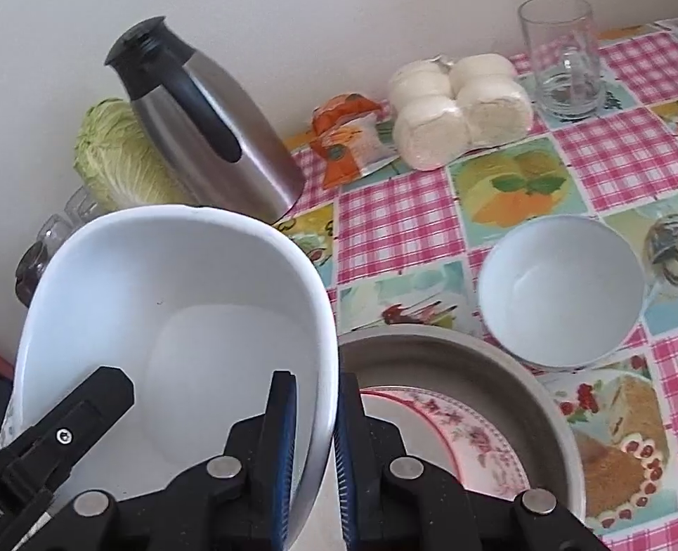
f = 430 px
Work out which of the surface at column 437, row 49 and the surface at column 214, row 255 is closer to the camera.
surface at column 214, row 255
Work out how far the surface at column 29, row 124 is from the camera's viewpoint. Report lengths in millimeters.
590
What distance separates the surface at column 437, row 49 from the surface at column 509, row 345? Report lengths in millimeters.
461
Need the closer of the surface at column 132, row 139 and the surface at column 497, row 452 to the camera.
surface at column 497, row 452
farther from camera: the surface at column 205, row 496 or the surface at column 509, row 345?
surface at column 509, row 345
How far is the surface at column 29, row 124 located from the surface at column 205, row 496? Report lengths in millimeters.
803
